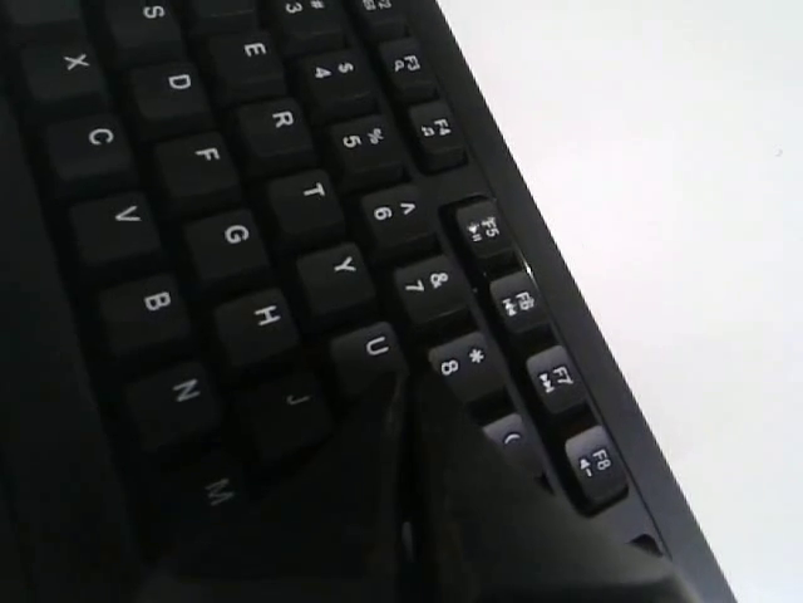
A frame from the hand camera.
**From the wrist cam's point of view, where is the keyboard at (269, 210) relative to the gripper's aim, horizontally and vertically in cm? No need to be exact. Tell me briefly.**
The offset is 3 cm left and 4 cm up.

**Along the approach vector, what's the offset from the TCP to the keyboard in cm? No need to be exact. Tell me briefly.**
I'd say 3 cm.

